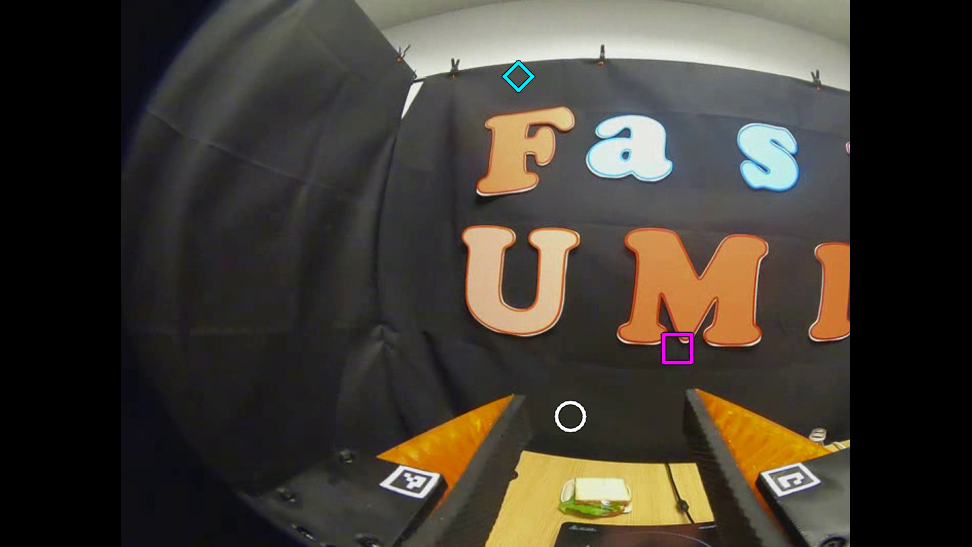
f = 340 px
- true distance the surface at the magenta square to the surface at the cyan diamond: 102.1 centimetres.
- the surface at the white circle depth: 76.0 centimetres.
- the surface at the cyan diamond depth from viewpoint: 88.6 centimetres.
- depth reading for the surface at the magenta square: 64.3 centimetres.
